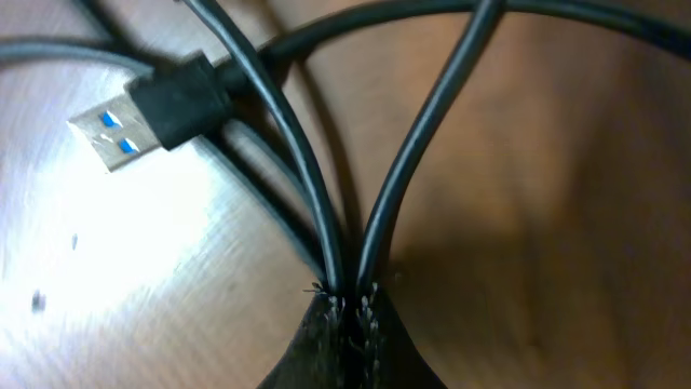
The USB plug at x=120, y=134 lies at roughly 8.5 cm from the camera.
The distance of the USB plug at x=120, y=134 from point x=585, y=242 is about 12.1 cm.
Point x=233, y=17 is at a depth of 8.1 cm.
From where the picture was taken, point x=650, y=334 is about 9.6 cm away.
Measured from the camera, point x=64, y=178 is 9.5 cm away.
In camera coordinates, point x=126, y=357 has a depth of 11.0 cm.
